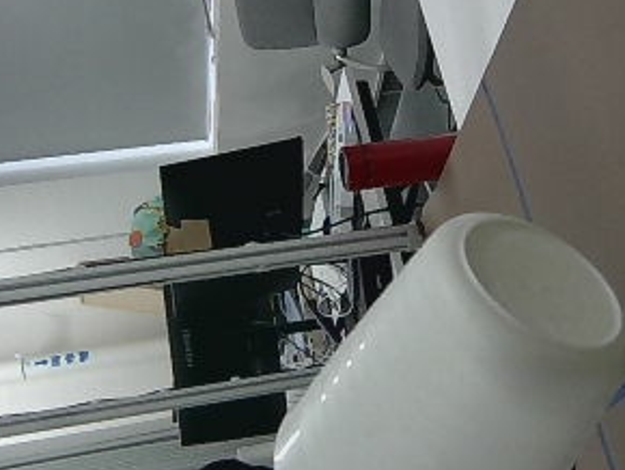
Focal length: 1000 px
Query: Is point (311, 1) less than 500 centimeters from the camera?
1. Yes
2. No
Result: 1
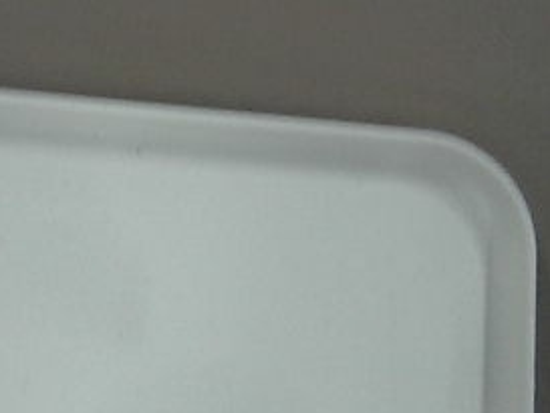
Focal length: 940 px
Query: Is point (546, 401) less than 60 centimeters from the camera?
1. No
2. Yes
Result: 2
